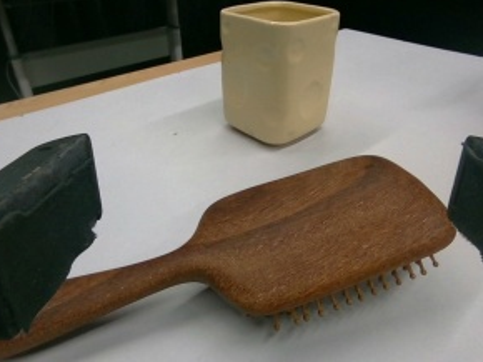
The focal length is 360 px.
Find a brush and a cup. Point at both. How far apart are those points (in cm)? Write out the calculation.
Brush: at (318, 237), depth ~ 17.6 cm
Cup: at (277, 32), depth ~ 27.2 cm
Difference across the image ~ 13.5 cm
Depth difference = 27.2 - 17.6 = 9.6 cm
Straight-line distance = sqrt(difference across the image**2 + depth difference**2) = sqrt(13.5**2 + 9.6**2) = 16.6 cm
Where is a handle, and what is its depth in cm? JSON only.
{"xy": [94, 294], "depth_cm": 16.8}
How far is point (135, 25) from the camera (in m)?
1.852
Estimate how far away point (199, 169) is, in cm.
30.2
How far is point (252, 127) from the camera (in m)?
0.329
